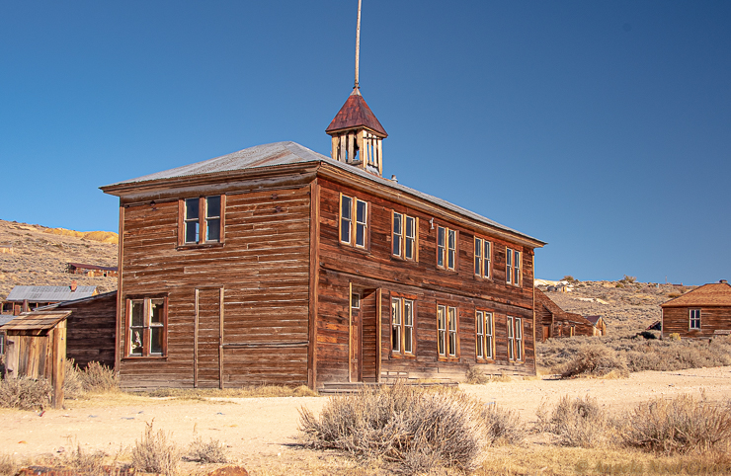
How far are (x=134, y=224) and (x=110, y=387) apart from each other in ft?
16.4

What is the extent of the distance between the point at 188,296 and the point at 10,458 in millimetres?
13067

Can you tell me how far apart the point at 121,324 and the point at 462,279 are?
11971 millimetres

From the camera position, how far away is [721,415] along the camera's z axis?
31.9 ft

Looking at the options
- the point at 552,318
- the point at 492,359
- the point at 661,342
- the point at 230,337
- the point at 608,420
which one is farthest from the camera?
the point at 552,318

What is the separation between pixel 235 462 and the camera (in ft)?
28.1

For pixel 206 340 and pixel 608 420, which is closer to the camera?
pixel 608 420

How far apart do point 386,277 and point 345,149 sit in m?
8.10

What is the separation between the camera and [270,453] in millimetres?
9328

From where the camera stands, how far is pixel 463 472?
27.3 feet

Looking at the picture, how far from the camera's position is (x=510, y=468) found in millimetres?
8461

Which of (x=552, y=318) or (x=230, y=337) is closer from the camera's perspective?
(x=230, y=337)

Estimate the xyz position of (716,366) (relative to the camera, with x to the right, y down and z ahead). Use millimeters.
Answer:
(14205, 5215, 31406)

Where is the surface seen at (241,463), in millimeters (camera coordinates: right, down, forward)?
(-1368, 2492, 8570)

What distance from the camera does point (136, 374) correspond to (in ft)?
70.3

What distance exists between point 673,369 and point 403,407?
78.7 ft

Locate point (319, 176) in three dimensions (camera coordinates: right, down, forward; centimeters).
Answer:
(-119, -160, 2006)

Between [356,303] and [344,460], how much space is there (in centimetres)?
1372

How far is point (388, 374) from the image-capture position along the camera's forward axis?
74.1 ft

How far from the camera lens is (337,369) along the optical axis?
20094 mm

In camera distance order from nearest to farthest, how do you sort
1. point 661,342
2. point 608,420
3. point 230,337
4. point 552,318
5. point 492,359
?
point 608,420, point 230,337, point 492,359, point 661,342, point 552,318

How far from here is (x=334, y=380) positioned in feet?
65.5

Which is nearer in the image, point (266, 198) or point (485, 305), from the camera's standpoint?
point (266, 198)
